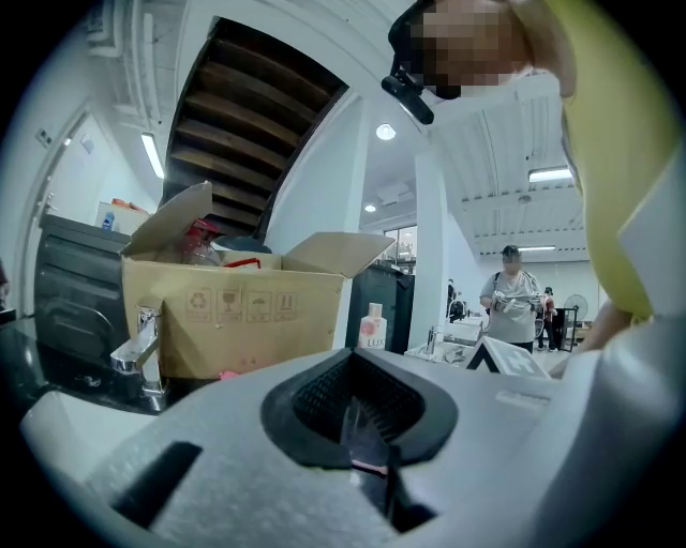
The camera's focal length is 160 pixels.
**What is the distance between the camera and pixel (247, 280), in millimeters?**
291 mm

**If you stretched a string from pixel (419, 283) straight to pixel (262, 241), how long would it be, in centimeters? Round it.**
202 cm

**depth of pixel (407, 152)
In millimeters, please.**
3391 mm

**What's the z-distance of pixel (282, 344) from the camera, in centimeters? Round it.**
35 cm

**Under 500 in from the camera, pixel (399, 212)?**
Yes

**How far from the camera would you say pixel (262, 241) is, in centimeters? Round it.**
208 cm

